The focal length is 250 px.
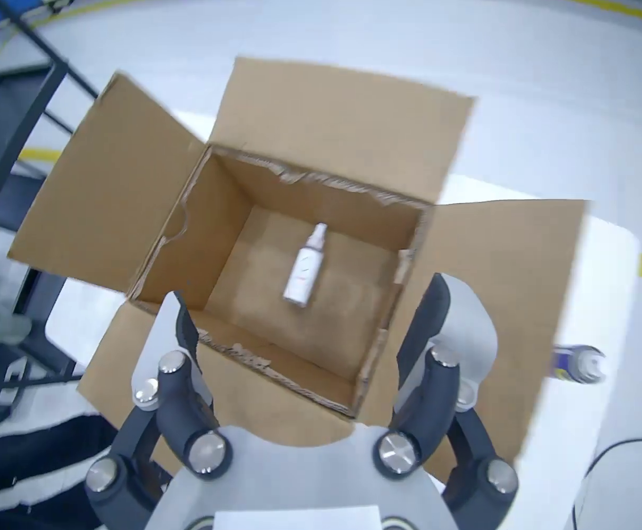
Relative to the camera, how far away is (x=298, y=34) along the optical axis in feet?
4.808

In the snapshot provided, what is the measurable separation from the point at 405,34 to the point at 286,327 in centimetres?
175.5

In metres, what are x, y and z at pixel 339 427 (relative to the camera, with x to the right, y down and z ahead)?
(0.016, 0.151, 0.227)

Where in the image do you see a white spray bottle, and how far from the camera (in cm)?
(305, 266), 40.5 cm

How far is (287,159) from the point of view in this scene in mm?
313

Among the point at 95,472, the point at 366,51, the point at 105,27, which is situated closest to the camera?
the point at 95,472

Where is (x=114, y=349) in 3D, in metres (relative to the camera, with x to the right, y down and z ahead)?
(-0.237, 0.098, 0.274)

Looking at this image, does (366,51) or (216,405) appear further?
(366,51)

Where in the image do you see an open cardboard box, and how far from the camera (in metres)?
[328, 110], 0.305 metres

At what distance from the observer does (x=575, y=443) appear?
0.323 meters

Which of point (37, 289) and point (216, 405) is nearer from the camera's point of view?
point (216, 405)

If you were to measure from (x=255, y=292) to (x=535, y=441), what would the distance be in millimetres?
465

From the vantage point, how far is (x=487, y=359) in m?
0.078

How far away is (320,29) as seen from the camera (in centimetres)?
145.0

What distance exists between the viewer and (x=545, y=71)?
118.8 centimetres

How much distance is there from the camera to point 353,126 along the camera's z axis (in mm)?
297

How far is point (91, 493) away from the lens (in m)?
0.062

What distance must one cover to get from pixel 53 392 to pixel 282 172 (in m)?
1.529

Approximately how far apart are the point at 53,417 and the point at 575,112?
2.746m
